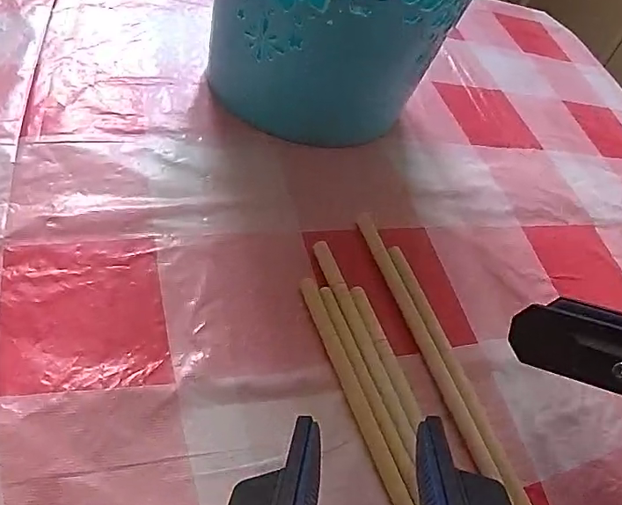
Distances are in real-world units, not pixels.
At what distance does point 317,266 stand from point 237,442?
7.4 cm

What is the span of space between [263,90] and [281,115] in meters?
0.01

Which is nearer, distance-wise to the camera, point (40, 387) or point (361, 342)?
point (40, 387)

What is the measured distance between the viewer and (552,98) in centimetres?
34.0

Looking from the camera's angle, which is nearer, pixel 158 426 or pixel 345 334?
pixel 158 426

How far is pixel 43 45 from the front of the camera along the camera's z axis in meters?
0.24

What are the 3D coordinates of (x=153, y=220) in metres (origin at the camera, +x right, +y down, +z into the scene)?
(-0.057, -0.012, 0.191)

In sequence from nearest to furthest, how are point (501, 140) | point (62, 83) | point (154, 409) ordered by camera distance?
point (154, 409) < point (62, 83) < point (501, 140)

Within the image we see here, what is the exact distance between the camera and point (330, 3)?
181 mm

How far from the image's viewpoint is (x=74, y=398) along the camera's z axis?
0.465ft

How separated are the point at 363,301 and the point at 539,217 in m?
0.12

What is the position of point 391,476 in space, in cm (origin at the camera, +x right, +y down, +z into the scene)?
(2.3, 6.7, 15.1)

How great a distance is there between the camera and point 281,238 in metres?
0.20

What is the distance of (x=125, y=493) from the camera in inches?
5.09

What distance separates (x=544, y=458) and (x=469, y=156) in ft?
0.52

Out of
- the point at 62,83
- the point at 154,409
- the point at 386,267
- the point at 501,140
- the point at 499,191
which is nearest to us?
the point at 154,409

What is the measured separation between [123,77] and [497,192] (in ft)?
0.62

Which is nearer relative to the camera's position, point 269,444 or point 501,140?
point 269,444

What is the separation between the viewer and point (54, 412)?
0.450 feet

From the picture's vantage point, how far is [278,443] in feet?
0.50

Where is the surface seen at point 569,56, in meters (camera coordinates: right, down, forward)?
(0.212, -0.169, 0.397)

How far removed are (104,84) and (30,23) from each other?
0.08m

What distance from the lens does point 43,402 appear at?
138mm
